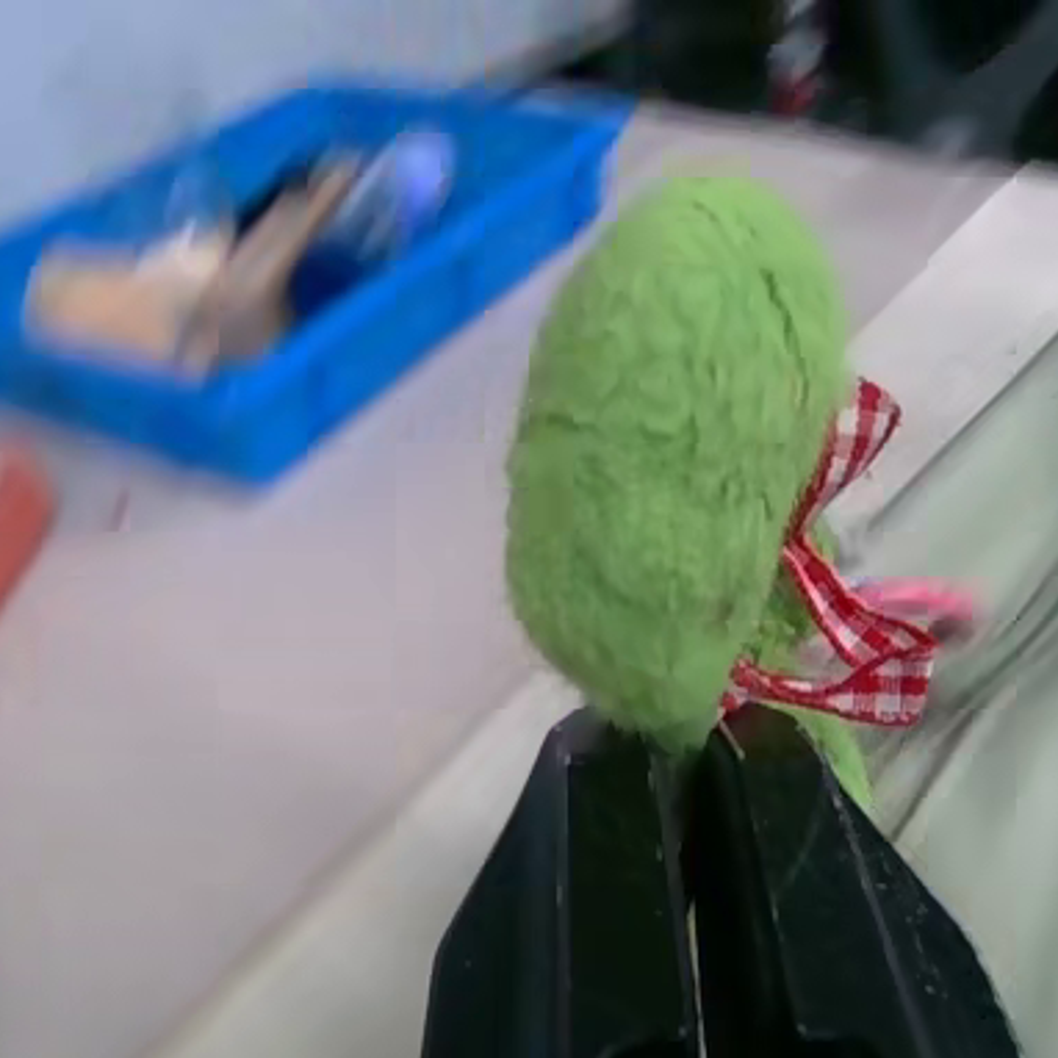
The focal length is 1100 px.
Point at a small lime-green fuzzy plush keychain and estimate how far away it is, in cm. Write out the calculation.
Position in the image: (693, 427)
Edge pixels: (674, 751), (801, 220)
Span in pixels = √((801 - 674)² + (751 - 220)²) = 546 px
Actual span ≈ 4.0 cm
Distance = focal length × actual span / span in pixels = 1100 × 4.0 / 546 = 8.1 cm
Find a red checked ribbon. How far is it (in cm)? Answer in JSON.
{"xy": [871, 649], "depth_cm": 11.5}
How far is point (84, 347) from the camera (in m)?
0.47
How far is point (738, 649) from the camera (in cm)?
8.1
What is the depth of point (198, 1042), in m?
0.30
